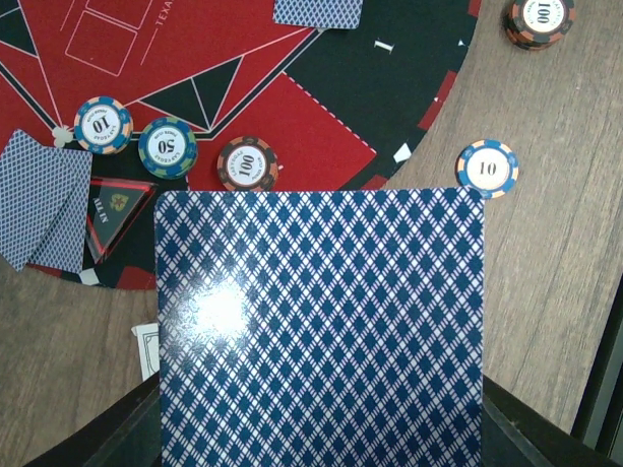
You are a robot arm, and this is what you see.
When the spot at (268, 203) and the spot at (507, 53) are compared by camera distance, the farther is the spot at (507, 53).
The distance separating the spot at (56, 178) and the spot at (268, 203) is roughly 10.5 inches.
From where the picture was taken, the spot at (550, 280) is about 10.4 inches away.
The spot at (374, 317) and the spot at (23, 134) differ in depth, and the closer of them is the spot at (374, 317).
